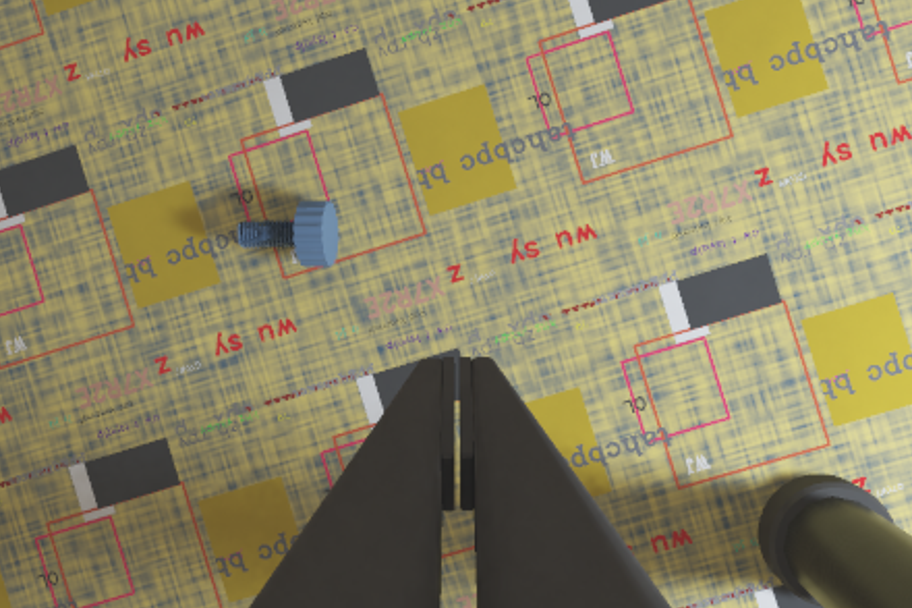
Question: how far ahead of the gripper tips is the bolt along its axis
[cm] Format: JSON
Answer: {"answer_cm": 27.1}

Question: Tool tip moves 20 cm along its heading. Still short of pixel (718, 75) afterwards? Format: JSON
Answer: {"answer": true}

Question: Operator question: is the bolt to the gripper's left in this view? Format: JSON
Answer: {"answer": true}

Question: pixel (805, 538) less than 20 cm from the end effector fingertips
Format: JSON
Answer: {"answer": false}

Question: Side offset from my fingertips to pixel (701, 28)? [cm] Format: JSON Count right as positive.
Answer: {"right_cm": 18.3}

Question: How far ahead of the fingertips is pixel (701, 28), measured along the gripper's pointing direction? [cm] Format: JSON
Answer: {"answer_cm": 38.0}

